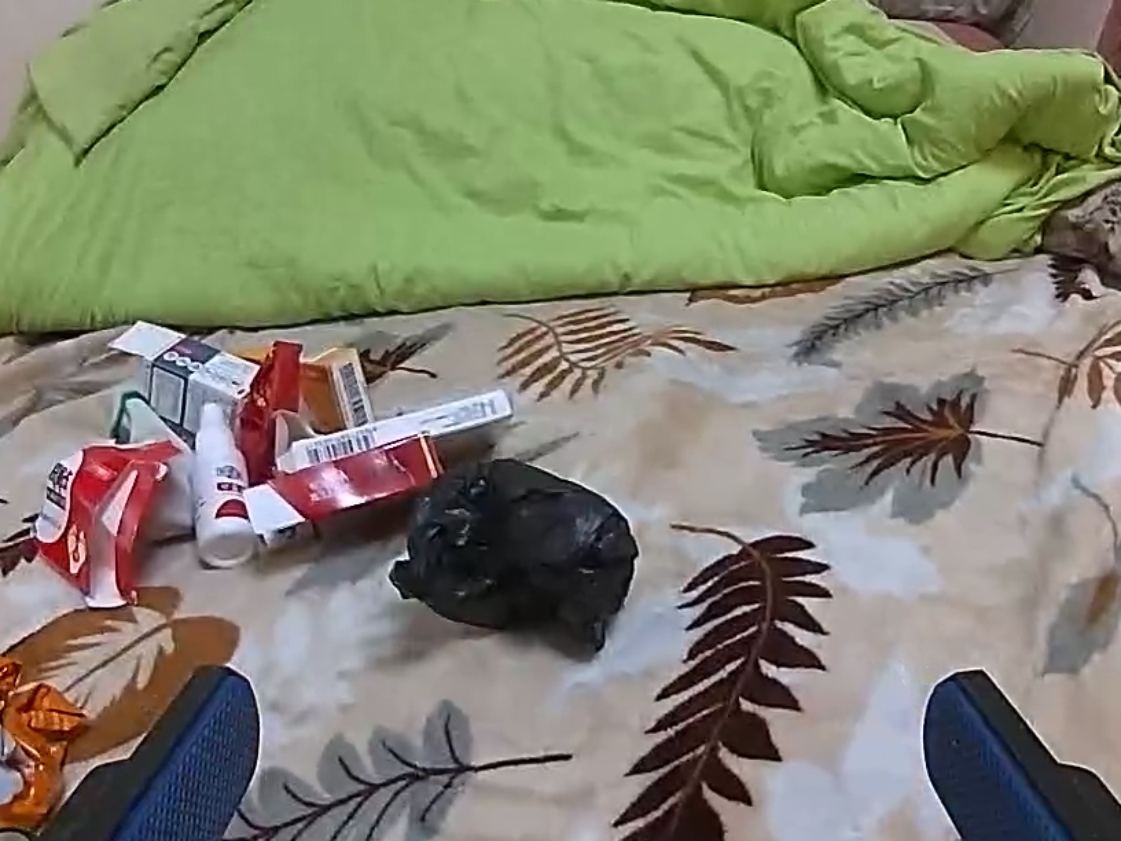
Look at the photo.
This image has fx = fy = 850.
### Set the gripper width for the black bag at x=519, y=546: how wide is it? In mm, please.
78mm

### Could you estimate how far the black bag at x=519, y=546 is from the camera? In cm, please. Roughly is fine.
28cm

